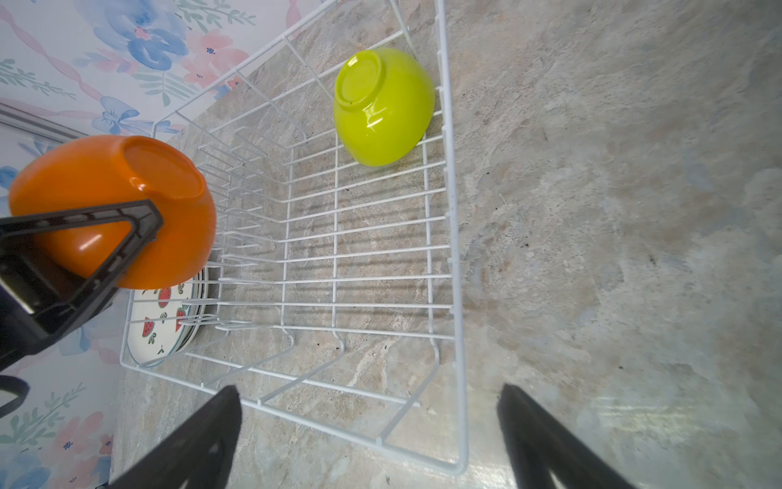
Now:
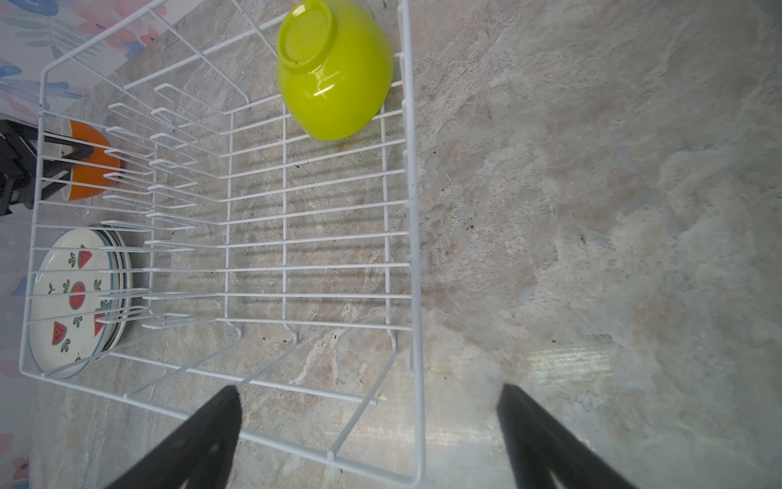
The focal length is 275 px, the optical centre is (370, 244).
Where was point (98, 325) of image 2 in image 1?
[178, 326]
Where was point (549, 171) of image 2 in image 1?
[612, 190]
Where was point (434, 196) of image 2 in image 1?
[487, 215]
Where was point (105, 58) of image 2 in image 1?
[197, 98]
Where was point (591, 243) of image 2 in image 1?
[663, 264]
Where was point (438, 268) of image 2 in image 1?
[491, 285]
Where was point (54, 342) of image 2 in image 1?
[143, 337]
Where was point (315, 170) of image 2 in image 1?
[371, 190]
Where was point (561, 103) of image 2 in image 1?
[623, 123]
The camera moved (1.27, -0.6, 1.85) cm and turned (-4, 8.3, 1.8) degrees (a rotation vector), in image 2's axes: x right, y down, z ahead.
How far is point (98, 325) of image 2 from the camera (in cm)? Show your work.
In image 1: (178, 326)
Lens distortion: small
With the camera's turn undone = (178, 326) rotated by (4, -8.3, -1.8) degrees = (119, 321)
Parallax in x = 119 - 98 = 21 px
Pixels from centre = 119 - 370 = -251 px
Depth = (focal length * move right - pixels from centre * move ahead) / parallax = (275 * 1.27 - (-251) * 1.85) / 21 = (349.25 - (-464.35)) / 21 = 813.6 / 21 = 38.7 cm
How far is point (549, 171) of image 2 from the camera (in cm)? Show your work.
In image 1: (612, 190)
Lens distortion: small
With the camera's turn undone = (612, 190) rotated by (4, -8.3, -1.8) degrees = (550, 170)
Parallax in x = 550 - 549 = 1 px, too small to triangulate
Depth ≈ 21.5 cm
